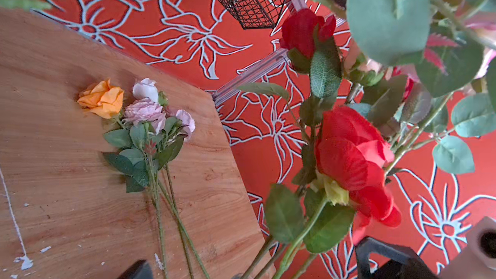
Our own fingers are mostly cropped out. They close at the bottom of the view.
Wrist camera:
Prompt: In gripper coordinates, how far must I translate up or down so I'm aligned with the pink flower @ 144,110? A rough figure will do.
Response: Shift 10cm down.

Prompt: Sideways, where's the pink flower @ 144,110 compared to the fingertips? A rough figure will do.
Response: Roughly 23cm to the left.

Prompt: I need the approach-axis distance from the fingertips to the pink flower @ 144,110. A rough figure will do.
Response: About 37cm.

